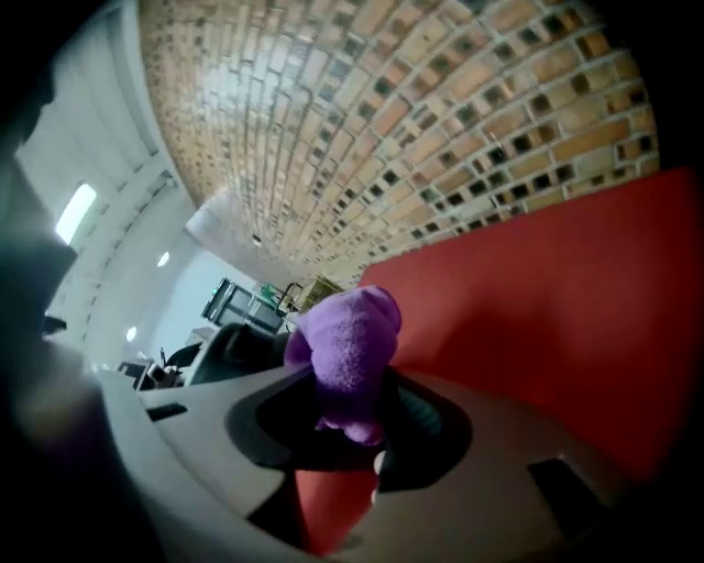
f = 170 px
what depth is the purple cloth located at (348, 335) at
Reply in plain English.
The depth is 8.4 cm.
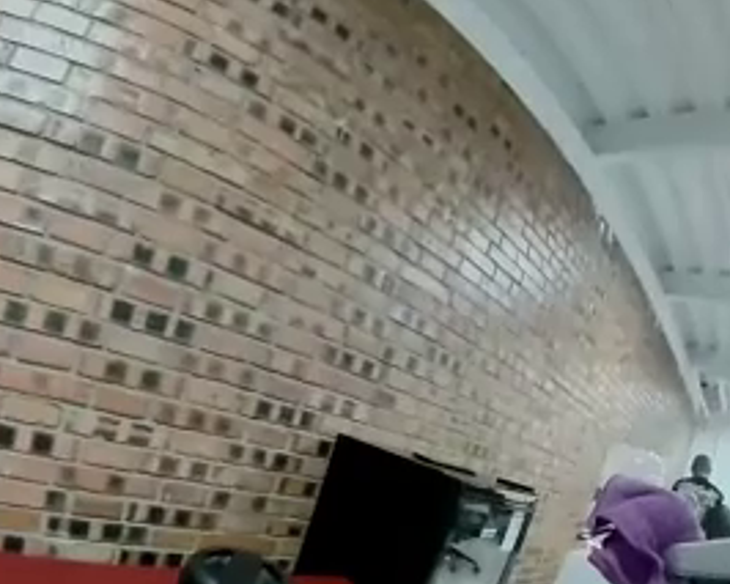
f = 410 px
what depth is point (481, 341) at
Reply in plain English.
The depth is 152.7 cm.
